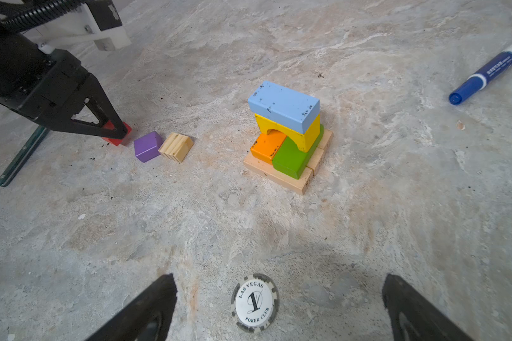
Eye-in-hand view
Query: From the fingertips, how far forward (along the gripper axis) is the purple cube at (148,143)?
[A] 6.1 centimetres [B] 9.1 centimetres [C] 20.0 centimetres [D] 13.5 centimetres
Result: [C]
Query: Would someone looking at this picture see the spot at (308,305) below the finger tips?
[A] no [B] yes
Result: [B]
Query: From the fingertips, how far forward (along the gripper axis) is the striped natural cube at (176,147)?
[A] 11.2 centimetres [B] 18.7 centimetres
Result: [B]
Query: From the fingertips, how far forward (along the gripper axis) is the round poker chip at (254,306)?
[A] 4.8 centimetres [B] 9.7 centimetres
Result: [A]
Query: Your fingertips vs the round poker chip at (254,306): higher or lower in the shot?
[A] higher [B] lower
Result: [A]
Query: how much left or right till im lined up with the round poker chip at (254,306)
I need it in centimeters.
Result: left 1.8 centimetres
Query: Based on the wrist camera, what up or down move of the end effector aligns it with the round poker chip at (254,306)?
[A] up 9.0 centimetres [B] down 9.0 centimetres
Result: [B]
